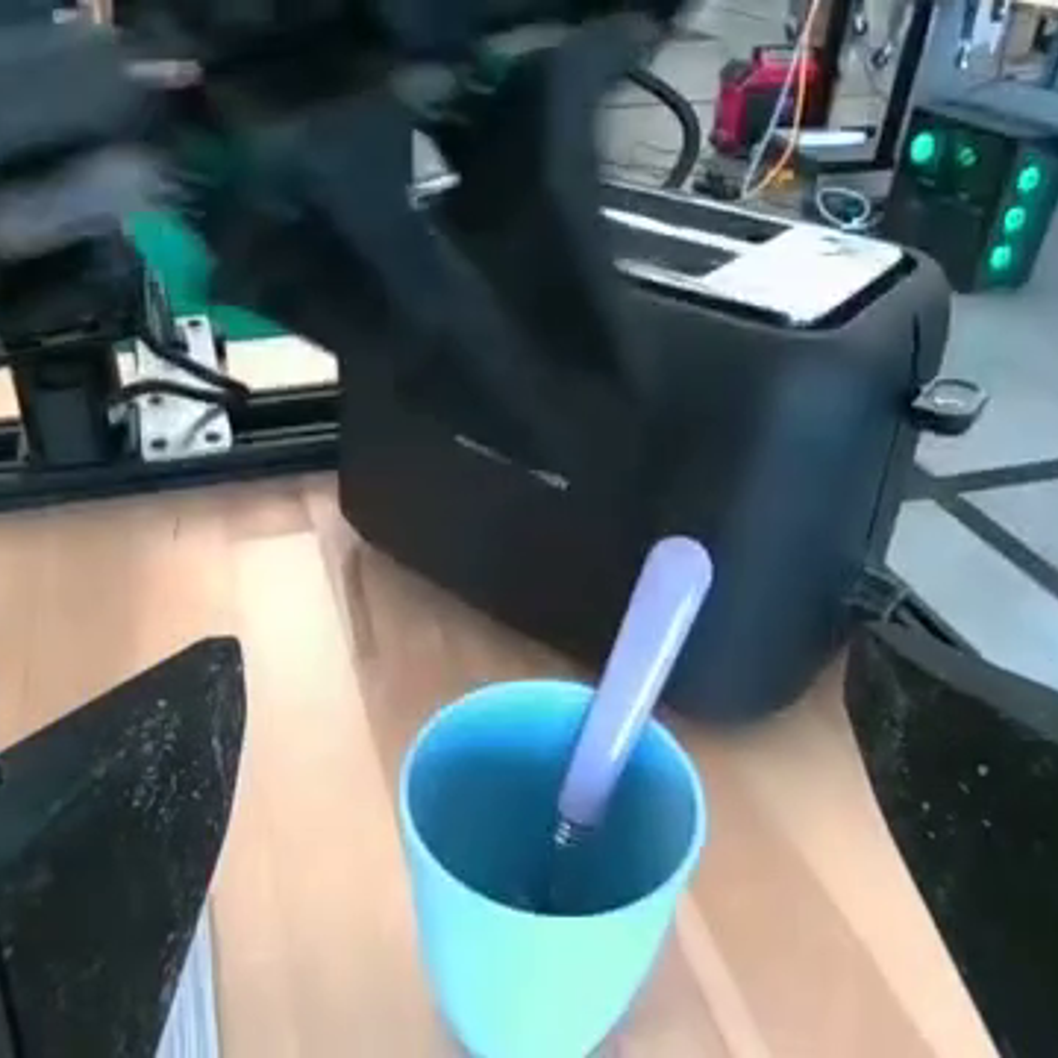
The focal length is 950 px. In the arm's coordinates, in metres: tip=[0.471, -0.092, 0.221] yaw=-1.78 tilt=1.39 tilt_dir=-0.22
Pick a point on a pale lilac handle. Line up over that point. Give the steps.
Pale lilac handle: at (633, 683)
Spot straight below the gripper: below the image
Error right in the image ≈ 0.045 m
Error up in the image ≈ 0.122 m
Image right, in the arm's axes = (cos(yaw), sin(yaw)) = (cos(-1.78), sin(-1.78)) = (-0.208, -0.978)
Image up, in the arm's axes = (-sin(yaw), cos(yaw)) = (0.978, -0.208)
Move = error right × image right + error up × image up = 0.045 × (-0.208, -0.978) + 0.122 × (0.978, -0.208) = (0.110, -0.069) m
Goal = tip + move = (0.471, -0.092) + (0.110, -0.069) = (0.581, -0.161) m
Distance to move = √(0.110² + (-0.069)²) = 0.130 m
Already lined up (within 0.02 m)? 0.130 ≥ 0.02, so no
